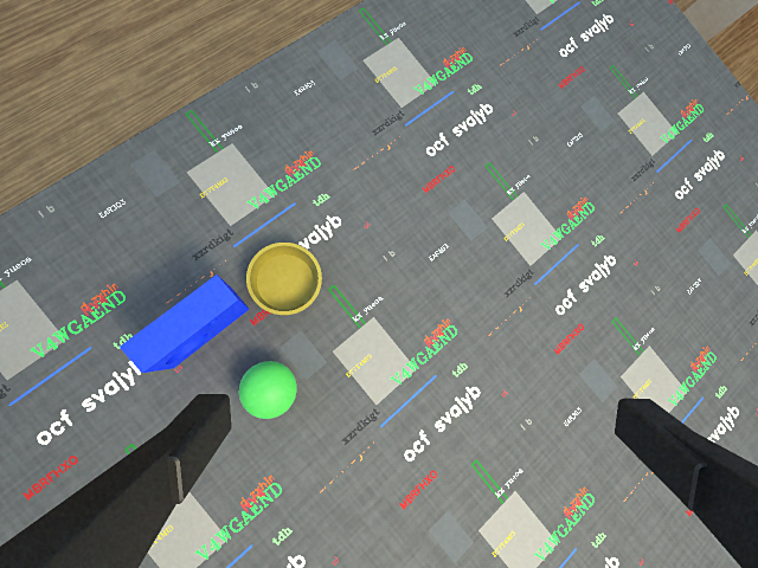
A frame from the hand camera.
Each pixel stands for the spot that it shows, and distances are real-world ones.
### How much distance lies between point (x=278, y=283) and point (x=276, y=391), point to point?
0.094 m

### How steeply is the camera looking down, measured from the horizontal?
76°

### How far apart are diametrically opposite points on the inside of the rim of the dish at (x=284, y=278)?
0.054 m

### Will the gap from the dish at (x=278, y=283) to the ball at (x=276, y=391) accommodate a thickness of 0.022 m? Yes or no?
Yes

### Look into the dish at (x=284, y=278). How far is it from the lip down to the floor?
0.018 m

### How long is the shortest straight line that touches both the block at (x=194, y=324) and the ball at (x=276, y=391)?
0.039 m

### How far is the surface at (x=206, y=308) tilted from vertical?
90°

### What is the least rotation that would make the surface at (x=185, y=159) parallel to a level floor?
0°

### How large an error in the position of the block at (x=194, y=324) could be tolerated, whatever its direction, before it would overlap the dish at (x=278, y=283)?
0.007 m

